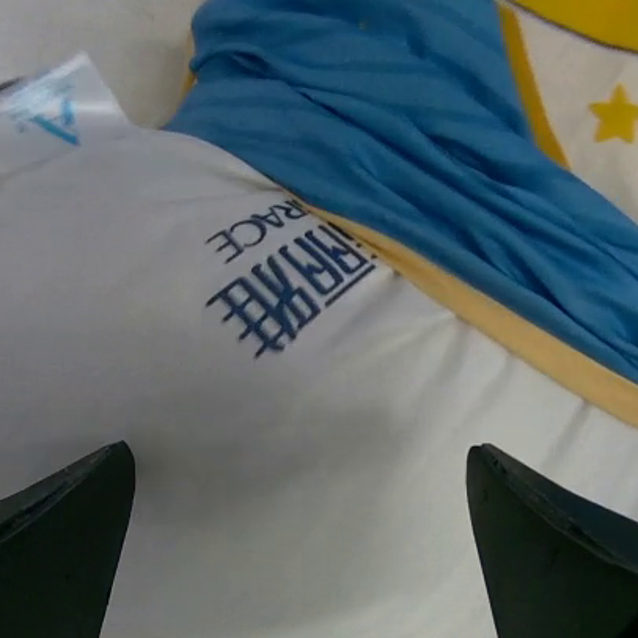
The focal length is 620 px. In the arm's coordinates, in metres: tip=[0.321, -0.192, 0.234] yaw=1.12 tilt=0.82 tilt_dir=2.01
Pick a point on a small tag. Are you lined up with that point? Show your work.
Small tag: pixel (36, 107)
Where the gripper would land if it went straight down: (92, 320)
Error right in the image: about -0.017 m
Error up in the image: about 0.101 m
Image right, in the arm's axes = (cos(yaw), sin(yaw)) = (cos(1.12), sin(1.12)) = (0.436, 0.900)
Image up, in the arm's axes = (-sin(yaw), cos(yaw)) = (-0.900, 0.436)
Move = error right * image right + error up * image up = -0.017 * (0.436, 0.900) + 0.101 * (-0.900, 0.436) = (-0.098, 0.029) m
Goal = tip + move = (0.321, -0.192) + (-0.098, 0.029) = (0.223, -0.163) m
Length of the move = sqrt((-0.098)^2 + 0.029^2) = 0.102 m
Lined up (within 0.02 m)? 0.102 >= 0.02, so no
